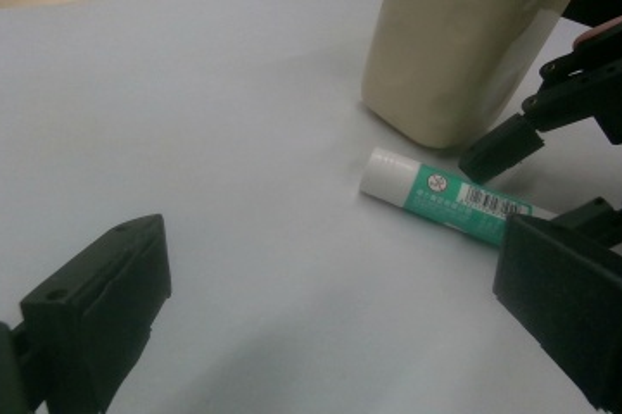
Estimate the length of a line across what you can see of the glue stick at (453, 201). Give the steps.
Physical size ≈ 2.3 cm
Opposite edges: (445, 223), (462, 180)
Size in the image = √((462 - 445)² + (223 - 180)²) = 46 px
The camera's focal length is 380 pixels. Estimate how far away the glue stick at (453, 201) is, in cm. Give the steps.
Depth = focal length × physical size / size in the image = 380 × 2.3 / 46 = 19.0 cm
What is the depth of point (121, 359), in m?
0.070
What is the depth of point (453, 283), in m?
0.175
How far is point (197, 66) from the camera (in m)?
0.283
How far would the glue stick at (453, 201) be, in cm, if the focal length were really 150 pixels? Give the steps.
Depth = focal length × physical size / size in the image = 150 × 2.3 / 46 = 7.5 cm
